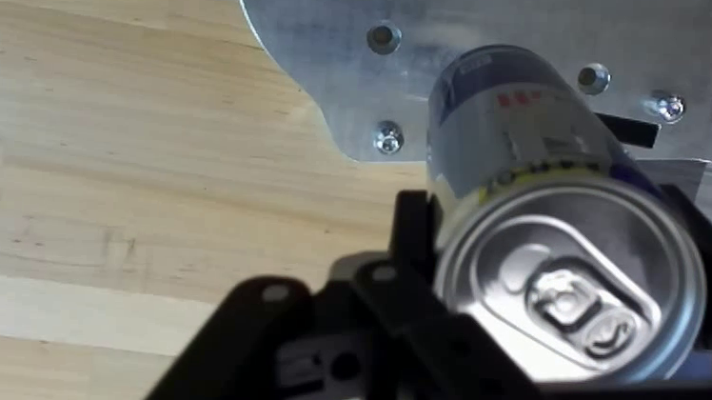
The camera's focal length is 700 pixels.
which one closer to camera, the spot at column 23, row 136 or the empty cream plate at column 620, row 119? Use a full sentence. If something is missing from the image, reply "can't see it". can't see it
Give a pixel on a can, and its distance along the optical axis in millimeters. If something is missing from the image, reply "can't see it". column 521, row 126, 163 mm
Let me check the distance from the spot at column 301, row 62 to the spot at column 312, row 16. Use a full sentence. The distance from the spot at column 301, row 62 to the spot at column 312, row 16 is 21 mm.
